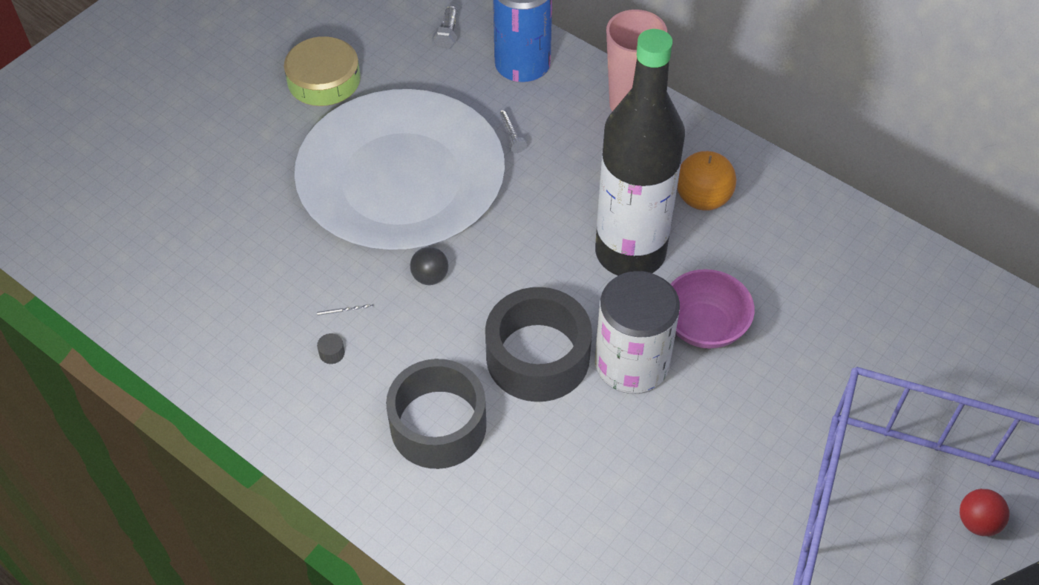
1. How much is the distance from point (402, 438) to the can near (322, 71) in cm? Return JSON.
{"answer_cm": 49}
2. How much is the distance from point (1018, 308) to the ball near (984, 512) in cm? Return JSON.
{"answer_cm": 27}
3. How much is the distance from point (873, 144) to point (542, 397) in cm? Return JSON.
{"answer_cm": 68}
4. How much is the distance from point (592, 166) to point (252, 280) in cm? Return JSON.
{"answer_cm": 39}
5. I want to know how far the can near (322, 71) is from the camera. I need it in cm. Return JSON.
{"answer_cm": 145}
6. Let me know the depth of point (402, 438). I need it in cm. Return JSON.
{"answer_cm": 118}
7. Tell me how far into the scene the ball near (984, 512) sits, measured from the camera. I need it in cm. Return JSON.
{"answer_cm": 113}
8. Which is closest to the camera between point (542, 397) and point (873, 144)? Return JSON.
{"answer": "point (542, 397)"}
